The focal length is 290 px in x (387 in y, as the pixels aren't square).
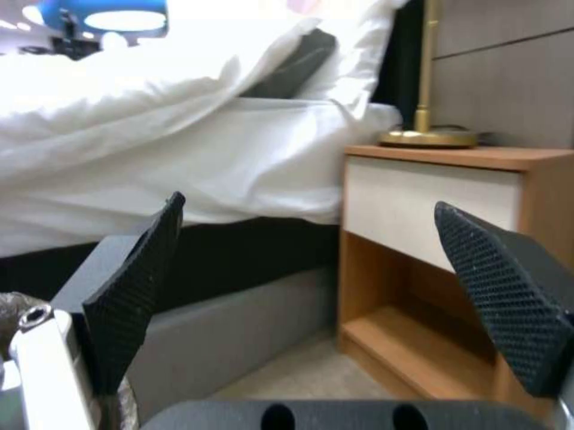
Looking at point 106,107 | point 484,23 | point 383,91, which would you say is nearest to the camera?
point 106,107

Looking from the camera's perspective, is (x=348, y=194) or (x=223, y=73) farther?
(x=348, y=194)

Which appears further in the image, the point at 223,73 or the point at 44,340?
the point at 223,73

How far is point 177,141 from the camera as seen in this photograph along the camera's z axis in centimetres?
52.0

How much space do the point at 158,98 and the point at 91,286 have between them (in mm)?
452

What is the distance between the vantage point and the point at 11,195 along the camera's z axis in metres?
0.391

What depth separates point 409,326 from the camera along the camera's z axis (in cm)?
76.6

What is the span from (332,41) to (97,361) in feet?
2.682

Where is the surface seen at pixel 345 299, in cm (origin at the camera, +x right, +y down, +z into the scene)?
(15.0, 16.5, 77.1)

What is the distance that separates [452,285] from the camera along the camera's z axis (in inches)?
31.70

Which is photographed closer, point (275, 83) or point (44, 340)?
point (44, 340)

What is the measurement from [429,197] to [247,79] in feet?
1.250

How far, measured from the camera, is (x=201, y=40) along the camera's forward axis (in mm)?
550

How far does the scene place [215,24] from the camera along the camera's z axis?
1.924 ft

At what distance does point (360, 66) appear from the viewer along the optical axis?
2.556 feet

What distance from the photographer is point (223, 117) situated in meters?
0.569

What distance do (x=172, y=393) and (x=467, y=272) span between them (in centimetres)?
63.8

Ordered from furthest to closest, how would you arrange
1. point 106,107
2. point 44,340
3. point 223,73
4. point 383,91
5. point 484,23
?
1. point 383,91
2. point 484,23
3. point 223,73
4. point 106,107
5. point 44,340

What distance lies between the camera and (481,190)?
45.3cm

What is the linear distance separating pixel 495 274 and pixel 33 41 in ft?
2.776

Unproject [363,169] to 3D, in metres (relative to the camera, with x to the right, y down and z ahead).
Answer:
(0.166, -0.079, 0.648)

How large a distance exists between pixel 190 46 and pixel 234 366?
1.738 feet

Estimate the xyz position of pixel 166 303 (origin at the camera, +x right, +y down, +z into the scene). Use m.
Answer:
(-0.245, 0.131, 0.581)
